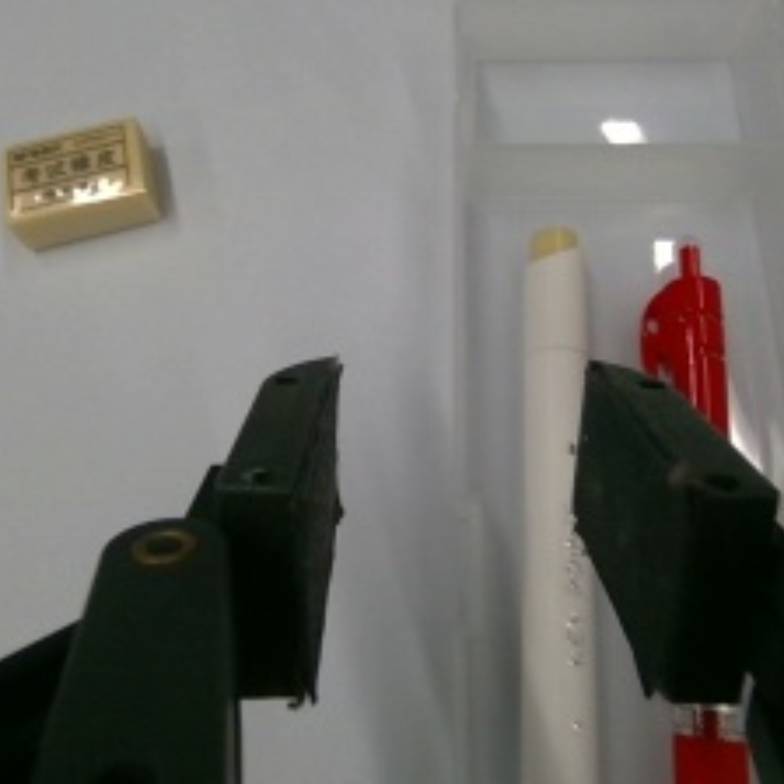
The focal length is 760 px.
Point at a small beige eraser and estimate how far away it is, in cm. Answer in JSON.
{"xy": [78, 176], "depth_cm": 17.2}
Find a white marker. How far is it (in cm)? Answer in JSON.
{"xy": [558, 722], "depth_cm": 13.6}
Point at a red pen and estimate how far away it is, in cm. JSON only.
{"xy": [680, 316], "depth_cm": 15.3}
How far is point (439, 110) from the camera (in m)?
0.188
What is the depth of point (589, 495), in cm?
9.5
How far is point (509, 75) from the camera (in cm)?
19.0
